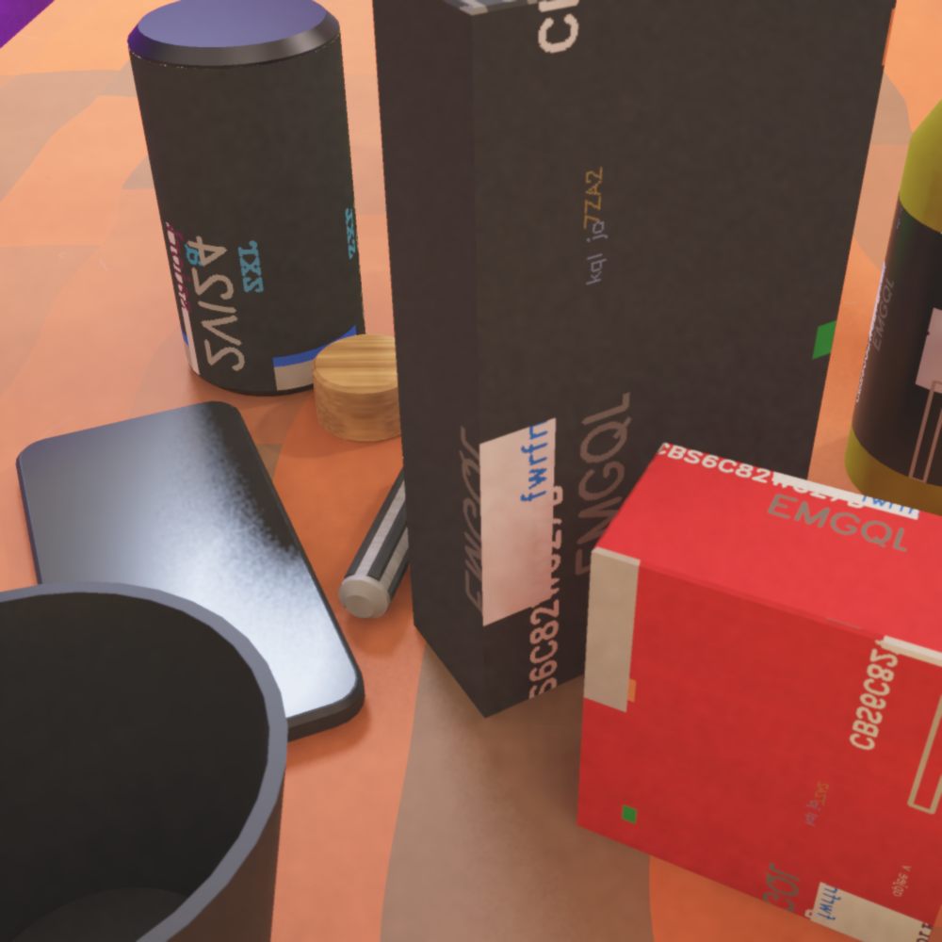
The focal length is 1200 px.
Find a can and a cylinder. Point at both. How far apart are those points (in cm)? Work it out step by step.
Can: pixel (251, 185), depth ~ 37.2 cm
Cylinder: pixel (358, 388), depth ~ 38.7 cm
Gap in the image plane ~ 7.0 cm
Depth gap = 38.7 - 37.2 = 1.5 cm
Distance = sqrt(gap in the image plane**2 + depth gap**2) = sqrt(7.0**2 + 1.5**2) = 7.2 cm
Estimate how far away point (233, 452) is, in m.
0.383
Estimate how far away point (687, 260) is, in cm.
25.3
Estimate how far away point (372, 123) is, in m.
0.632
